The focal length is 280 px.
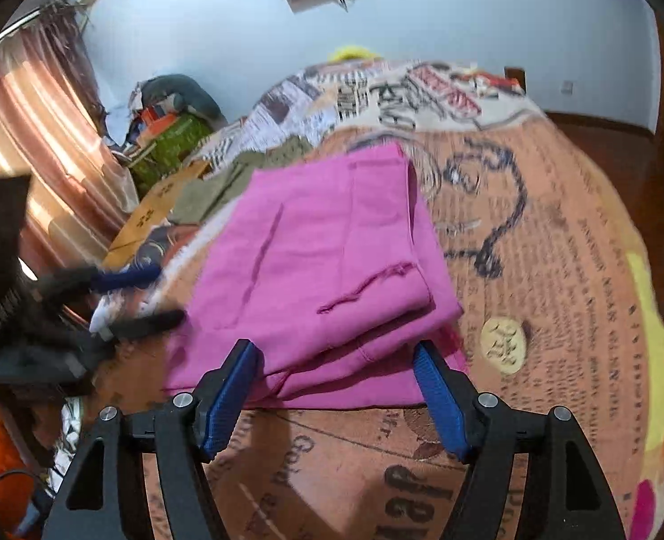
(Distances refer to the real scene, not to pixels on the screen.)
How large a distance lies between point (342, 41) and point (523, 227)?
1.428m

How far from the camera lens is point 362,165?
216 millimetres

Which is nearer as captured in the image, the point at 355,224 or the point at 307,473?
the point at 307,473

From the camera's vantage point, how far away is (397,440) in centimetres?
9.7

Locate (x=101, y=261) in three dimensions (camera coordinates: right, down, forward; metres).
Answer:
(-1.341, -0.061, 1.188)

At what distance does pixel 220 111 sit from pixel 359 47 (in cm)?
93.2

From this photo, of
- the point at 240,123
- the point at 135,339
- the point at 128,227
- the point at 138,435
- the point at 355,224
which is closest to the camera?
the point at 138,435

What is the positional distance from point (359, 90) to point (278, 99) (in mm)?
237

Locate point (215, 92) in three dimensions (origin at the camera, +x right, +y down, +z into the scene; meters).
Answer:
(-0.729, -1.119, 1.354)

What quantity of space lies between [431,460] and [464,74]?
0.605m

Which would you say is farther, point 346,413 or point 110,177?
point 110,177

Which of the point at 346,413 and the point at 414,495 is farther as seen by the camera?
the point at 346,413

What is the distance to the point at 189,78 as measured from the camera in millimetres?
1205

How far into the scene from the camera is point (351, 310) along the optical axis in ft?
0.358

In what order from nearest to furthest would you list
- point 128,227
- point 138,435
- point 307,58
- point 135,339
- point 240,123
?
point 138,435 < point 135,339 < point 128,227 < point 240,123 < point 307,58

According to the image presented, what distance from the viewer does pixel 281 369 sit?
0.110 m

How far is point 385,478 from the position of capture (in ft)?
0.276

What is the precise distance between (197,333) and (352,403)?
9.5 cm

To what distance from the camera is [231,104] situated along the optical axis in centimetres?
143.1

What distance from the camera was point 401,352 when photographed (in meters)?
0.116

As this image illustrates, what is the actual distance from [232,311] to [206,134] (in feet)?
5.905

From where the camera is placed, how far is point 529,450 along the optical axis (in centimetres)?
5.4

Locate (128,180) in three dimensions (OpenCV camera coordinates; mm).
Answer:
(-1296, -578, 1341)
